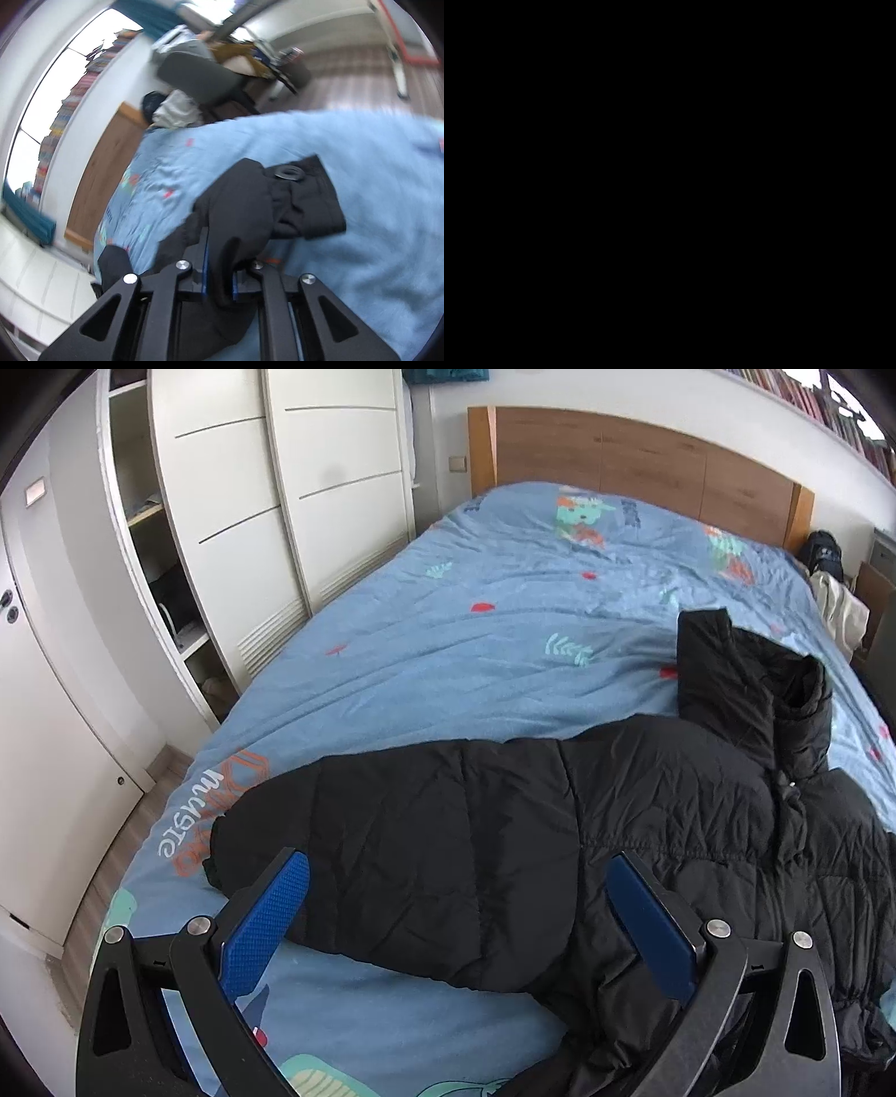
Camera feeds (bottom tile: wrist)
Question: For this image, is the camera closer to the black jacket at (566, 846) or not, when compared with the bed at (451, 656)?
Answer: Yes.

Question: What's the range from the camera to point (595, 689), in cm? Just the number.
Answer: 43.4

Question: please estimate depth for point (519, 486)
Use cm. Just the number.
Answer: 112.5

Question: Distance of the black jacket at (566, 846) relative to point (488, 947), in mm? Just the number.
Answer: 99

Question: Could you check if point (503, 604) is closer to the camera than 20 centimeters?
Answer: No.

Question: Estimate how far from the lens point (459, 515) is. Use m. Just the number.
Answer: 1.071

